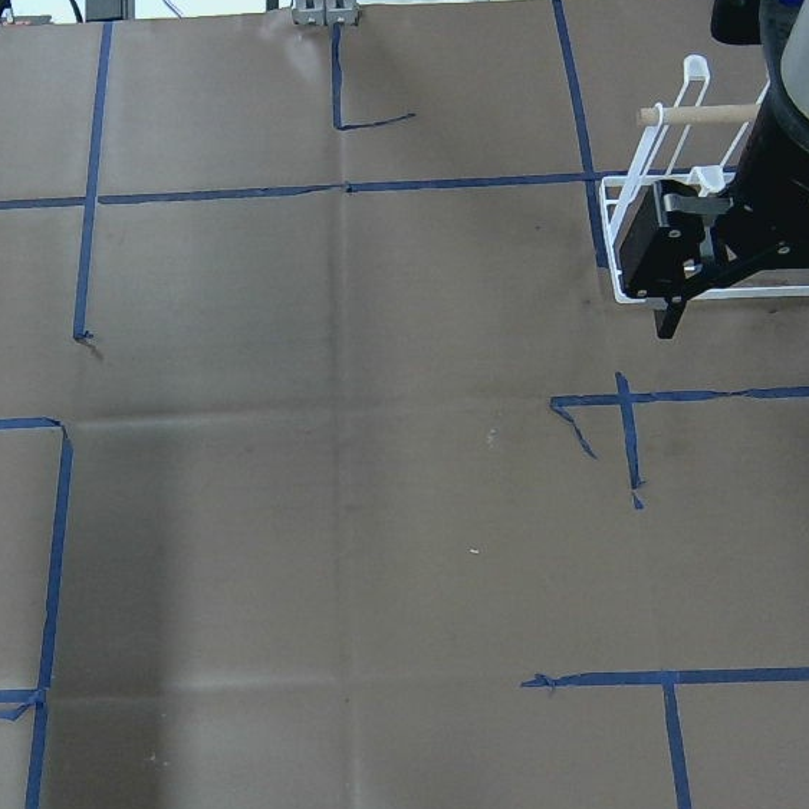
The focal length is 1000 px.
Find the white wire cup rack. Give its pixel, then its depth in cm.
(689, 145), 97.5 cm
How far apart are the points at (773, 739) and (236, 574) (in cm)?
43.0
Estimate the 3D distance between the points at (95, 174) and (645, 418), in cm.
58.0
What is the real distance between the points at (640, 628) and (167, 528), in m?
0.393
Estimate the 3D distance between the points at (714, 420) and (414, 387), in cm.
25.9
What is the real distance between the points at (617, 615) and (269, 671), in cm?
28.0
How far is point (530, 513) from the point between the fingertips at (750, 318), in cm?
32.9
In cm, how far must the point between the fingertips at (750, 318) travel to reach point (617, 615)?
33.4
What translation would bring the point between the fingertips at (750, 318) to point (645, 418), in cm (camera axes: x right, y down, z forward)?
5.0, 5.1, 32.7
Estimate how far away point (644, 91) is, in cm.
100.9
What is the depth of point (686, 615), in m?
0.796
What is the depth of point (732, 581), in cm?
80.2
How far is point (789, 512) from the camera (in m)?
0.827
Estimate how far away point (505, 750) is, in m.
0.762
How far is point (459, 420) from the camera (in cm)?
87.3
